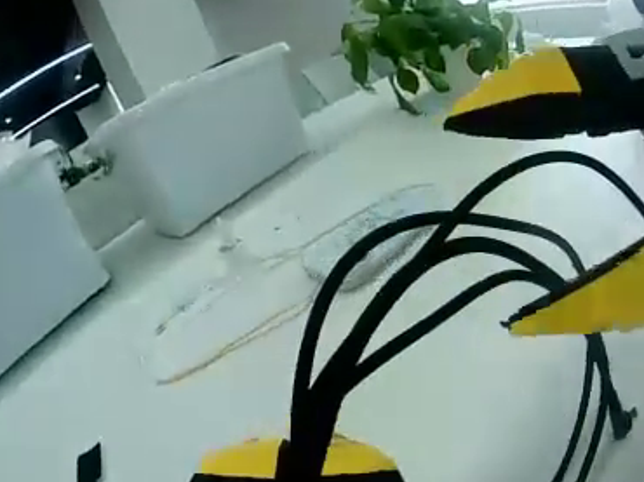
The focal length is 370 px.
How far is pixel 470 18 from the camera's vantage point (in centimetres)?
61.1

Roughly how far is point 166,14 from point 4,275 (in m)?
2.717

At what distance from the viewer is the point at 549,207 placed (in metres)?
0.311

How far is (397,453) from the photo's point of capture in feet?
0.588

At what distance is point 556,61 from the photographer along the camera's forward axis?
3.47 inches

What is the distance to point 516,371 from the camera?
0.192 m

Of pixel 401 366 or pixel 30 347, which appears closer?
pixel 401 366

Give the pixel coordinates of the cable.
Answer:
(425, 303)

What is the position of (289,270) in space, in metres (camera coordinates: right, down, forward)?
(-0.034, 0.031, 0.388)

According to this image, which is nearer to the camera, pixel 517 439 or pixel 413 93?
pixel 517 439

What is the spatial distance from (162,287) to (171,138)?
0.245m

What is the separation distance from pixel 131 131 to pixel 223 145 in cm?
17.2

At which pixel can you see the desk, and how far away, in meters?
[164, 425], 0.253 meters

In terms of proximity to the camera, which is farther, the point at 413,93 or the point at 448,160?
the point at 413,93

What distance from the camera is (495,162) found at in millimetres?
428

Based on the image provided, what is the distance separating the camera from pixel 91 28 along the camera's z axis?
2284mm

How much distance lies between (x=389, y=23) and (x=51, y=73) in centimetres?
529.7

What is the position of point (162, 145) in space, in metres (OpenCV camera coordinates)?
(-0.255, -0.157, 0.540)

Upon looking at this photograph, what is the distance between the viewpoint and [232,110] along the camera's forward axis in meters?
0.612
